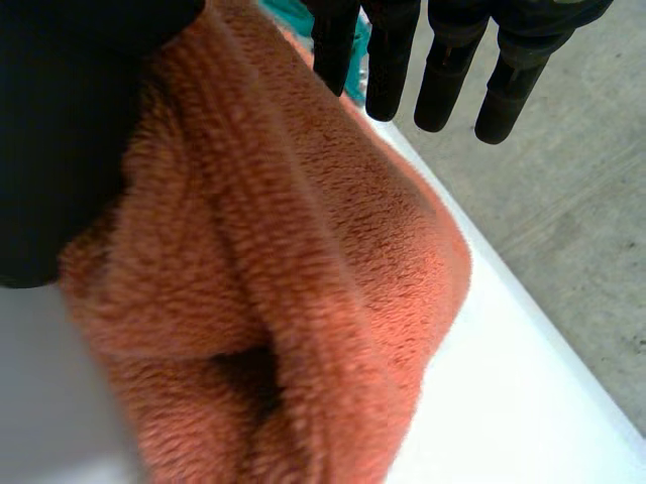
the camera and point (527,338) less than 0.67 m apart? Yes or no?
yes
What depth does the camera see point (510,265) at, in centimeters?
Maybe 65.2 cm.
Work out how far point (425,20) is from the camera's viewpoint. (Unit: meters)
Depth: 0.798 m.
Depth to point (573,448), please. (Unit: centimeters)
27.9 cm.
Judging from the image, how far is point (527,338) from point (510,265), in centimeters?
Best guess: 27.9 cm.
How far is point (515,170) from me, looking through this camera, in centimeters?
Estimated at 66.5 cm.
